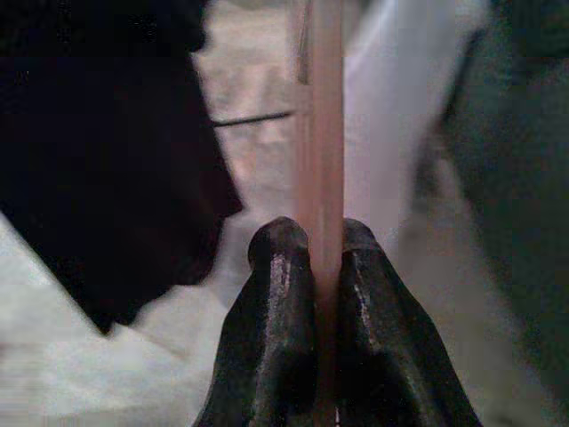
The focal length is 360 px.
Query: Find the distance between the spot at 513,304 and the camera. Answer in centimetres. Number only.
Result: 75.1
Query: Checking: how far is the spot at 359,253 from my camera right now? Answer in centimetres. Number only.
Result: 7.1
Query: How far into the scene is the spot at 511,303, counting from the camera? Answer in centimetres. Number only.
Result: 75.6
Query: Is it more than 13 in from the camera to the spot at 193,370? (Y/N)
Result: Y
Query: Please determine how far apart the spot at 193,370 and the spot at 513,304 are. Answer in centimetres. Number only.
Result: 67.2
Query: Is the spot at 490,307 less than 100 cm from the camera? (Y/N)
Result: Y
